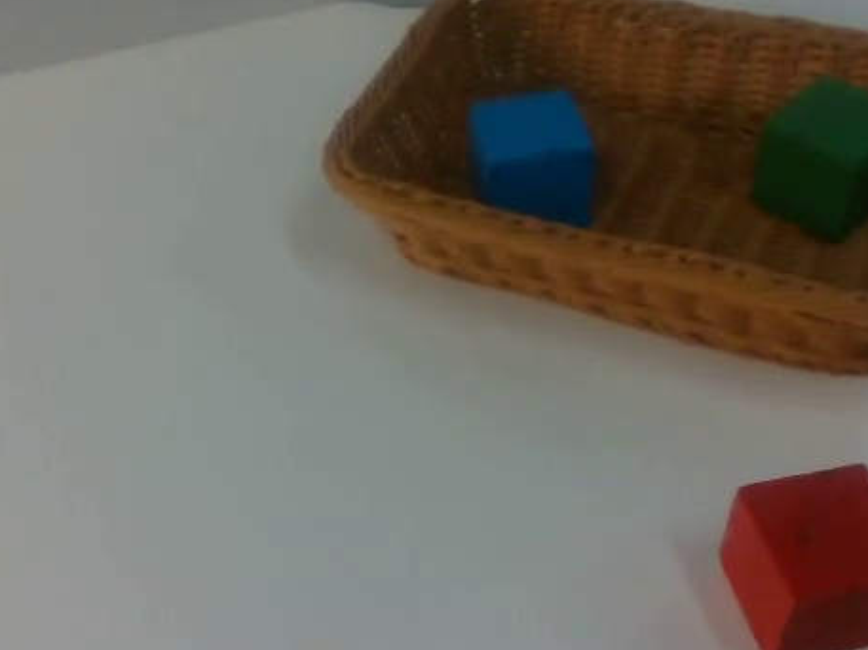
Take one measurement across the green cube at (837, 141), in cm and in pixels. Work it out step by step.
True size ≈ 6.8 cm
Edge pixels: (803, 228), (860, 87)
Size in the image = √((860 - 803)² + (228 - 87)²) = 152 px
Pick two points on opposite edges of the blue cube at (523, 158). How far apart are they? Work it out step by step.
True size ≈ 5.6 cm
Edge pixels: (473, 158), (595, 158)
Size in the image = 595 - 473 = 122 px
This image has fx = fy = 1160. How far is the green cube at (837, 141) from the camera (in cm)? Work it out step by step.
Distance = focal length · true size / size in the image = 1160 · 6.8 / 152 = 51.9 cm
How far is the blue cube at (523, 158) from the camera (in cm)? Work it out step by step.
Distance = focal length · true size / size in the image = 1160 · 5.6 / 122 = 53.2 cm
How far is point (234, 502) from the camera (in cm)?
49.9
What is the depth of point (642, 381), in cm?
52.7
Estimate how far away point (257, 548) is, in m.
0.483
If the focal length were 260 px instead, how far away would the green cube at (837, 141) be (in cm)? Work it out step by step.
Distance = focal length · true size / size in the image = 260 · 6.8 / 152 = 11.6 cm
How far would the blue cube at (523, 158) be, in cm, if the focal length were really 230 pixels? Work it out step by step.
Distance = focal length · true size / size in the image = 230 · 5.6 / 122 = 10.6 cm
